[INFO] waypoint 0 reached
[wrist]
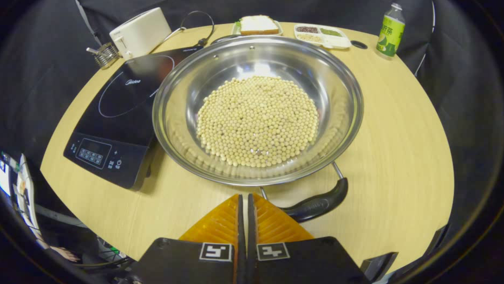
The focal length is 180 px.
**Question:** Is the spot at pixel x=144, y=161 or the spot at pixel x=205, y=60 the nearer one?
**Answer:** the spot at pixel x=144, y=161

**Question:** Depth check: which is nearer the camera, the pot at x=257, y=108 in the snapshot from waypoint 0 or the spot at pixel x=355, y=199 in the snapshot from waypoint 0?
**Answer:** the spot at pixel x=355, y=199 in the snapshot from waypoint 0

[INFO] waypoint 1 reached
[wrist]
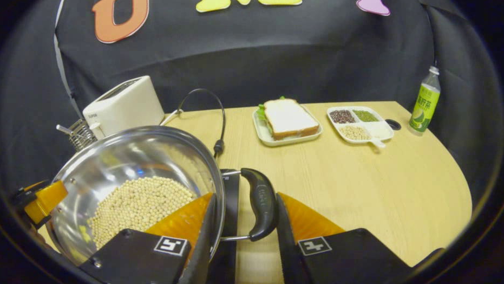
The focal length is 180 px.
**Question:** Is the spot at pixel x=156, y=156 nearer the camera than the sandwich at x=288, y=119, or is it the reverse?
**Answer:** the spot at pixel x=156, y=156

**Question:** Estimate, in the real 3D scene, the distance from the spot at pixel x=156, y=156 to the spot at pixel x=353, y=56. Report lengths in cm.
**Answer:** about 70.7 centimeters

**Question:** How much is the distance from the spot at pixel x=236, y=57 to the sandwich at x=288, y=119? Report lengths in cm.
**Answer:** about 32.5 centimeters

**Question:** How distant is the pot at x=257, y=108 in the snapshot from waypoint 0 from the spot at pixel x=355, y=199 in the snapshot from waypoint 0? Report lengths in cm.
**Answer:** about 19.9 centimeters

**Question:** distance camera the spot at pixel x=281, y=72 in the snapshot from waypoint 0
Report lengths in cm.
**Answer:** about 26.8 centimeters

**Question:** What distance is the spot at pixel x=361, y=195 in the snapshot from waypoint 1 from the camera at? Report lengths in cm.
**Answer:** about 24.2 centimeters

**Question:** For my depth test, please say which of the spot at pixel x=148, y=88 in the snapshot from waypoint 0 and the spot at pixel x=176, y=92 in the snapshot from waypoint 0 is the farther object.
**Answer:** the spot at pixel x=148, y=88 in the snapshot from waypoint 0

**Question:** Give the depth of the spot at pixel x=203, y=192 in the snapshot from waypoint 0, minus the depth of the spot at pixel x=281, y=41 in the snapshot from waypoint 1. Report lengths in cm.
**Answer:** -27.0 centimeters

